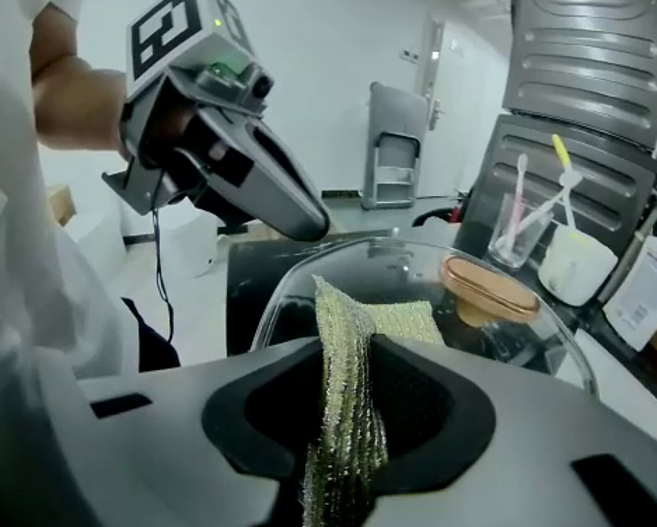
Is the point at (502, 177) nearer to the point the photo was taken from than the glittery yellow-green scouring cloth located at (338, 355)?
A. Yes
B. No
B
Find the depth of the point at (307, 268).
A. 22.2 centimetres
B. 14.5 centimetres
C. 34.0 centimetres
A
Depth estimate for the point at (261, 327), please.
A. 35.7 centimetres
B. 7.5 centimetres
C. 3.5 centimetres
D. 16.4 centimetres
D
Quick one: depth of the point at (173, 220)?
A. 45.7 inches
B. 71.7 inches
A
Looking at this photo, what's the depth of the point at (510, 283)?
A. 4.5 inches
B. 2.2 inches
A
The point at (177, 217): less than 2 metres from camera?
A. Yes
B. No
A
